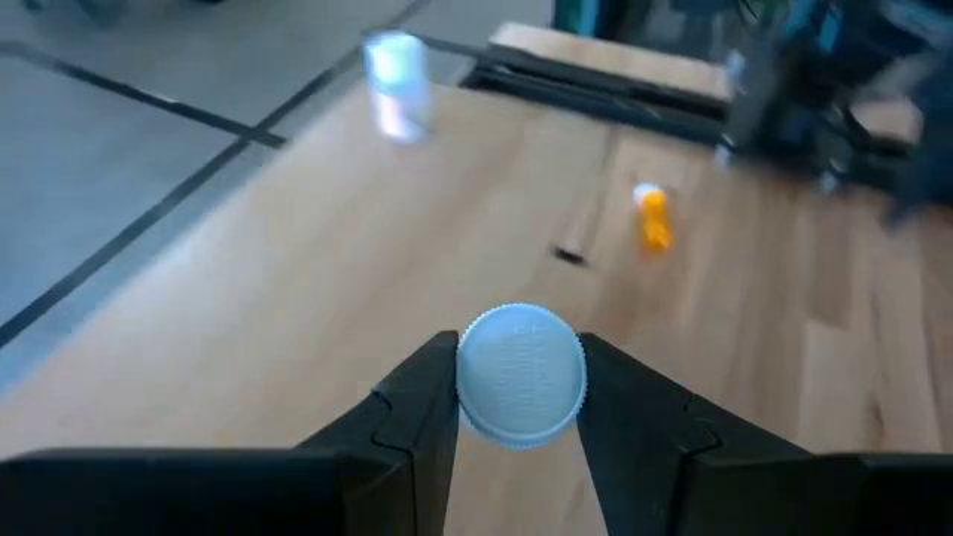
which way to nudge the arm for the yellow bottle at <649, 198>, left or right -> right
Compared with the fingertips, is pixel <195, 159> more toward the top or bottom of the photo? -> top
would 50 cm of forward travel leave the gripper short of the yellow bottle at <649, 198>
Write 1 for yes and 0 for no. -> 0
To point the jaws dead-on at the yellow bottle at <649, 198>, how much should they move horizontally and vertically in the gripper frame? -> right by 15.6 cm and down by 3.9 cm
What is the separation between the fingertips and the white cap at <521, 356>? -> about 1.5 cm
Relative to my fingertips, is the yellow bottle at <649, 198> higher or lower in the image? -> higher
